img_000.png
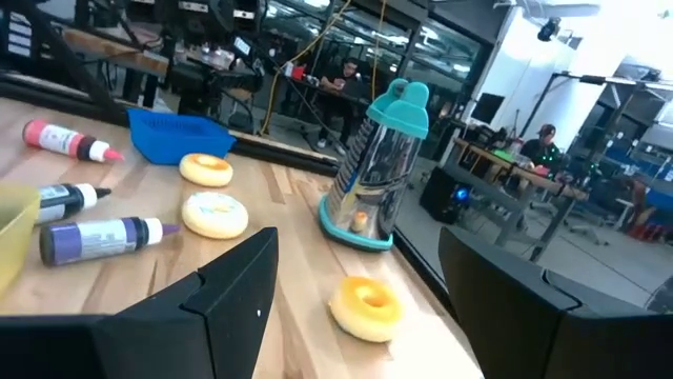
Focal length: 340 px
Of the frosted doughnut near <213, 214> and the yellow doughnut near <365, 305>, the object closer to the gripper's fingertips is the yellow doughnut.
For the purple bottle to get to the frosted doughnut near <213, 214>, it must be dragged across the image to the right.
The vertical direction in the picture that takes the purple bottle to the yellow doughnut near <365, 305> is down.
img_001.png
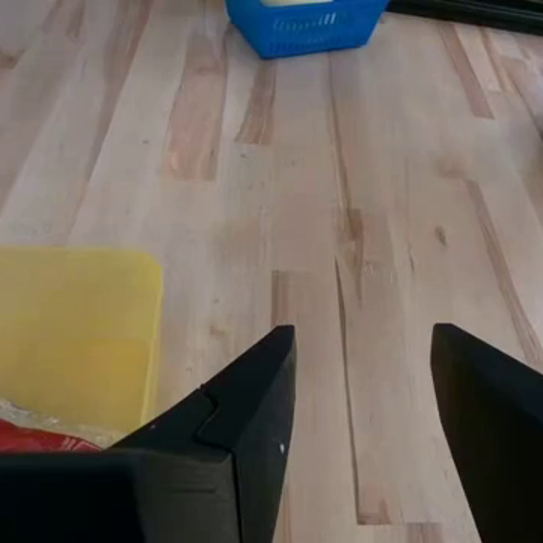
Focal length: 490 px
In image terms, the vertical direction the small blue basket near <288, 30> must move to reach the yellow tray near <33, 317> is down.
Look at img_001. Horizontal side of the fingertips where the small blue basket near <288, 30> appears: left
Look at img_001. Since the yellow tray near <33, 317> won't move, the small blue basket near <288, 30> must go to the left in the image to meet it.
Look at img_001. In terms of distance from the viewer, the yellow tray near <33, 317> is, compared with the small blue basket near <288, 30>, closer.
